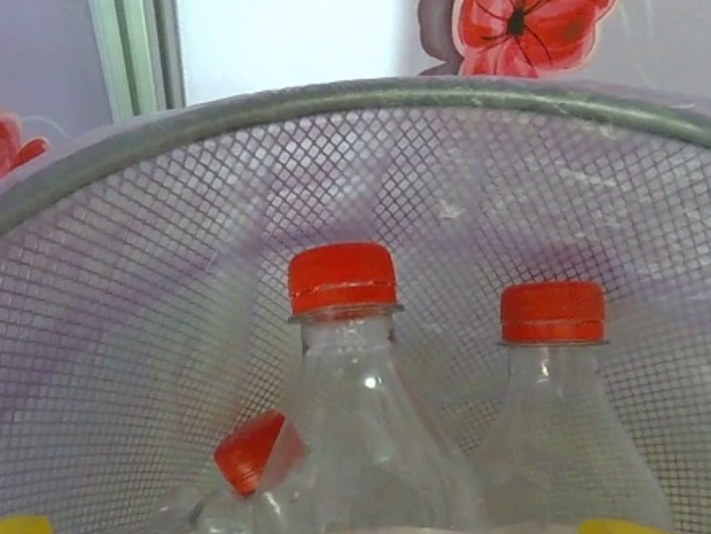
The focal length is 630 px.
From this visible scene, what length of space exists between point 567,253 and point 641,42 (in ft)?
0.55

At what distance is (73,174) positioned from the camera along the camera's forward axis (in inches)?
5.39

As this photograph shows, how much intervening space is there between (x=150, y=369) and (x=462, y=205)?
0.344 ft

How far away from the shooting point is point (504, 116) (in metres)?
0.18

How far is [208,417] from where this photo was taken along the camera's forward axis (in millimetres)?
210

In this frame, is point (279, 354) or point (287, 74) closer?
point (279, 354)

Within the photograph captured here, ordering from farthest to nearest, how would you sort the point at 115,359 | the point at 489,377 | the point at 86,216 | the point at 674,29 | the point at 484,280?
the point at 674,29
the point at 489,377
the point at 484,280
the point at 115,359
the point at 86,216

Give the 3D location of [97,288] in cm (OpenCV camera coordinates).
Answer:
(-6.4, 0.5, 15.3)

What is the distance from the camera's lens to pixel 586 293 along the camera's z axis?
18.6cm

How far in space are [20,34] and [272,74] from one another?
0.14 m

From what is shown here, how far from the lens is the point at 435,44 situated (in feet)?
1.12

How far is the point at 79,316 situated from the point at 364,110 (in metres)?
0.09

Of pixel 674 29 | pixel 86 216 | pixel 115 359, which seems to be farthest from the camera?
pixel 674 29

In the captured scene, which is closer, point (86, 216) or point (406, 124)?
point (86, 216)

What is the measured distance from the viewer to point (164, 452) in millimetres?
201

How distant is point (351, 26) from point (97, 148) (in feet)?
0.78

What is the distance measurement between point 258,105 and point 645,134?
103 millimetres

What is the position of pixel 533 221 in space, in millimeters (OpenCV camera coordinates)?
(53, -13, 195)

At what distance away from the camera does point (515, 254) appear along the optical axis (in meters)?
0.20

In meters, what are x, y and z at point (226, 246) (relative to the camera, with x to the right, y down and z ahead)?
(-0.037, -0.006, 0.177)

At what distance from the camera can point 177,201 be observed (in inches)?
6.26

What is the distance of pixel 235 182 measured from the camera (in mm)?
168

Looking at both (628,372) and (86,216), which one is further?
(628,372)
